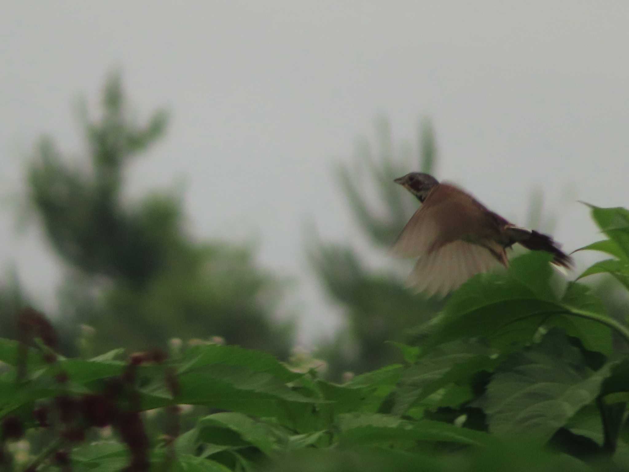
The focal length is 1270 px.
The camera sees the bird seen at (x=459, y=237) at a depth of 110.6 cm.
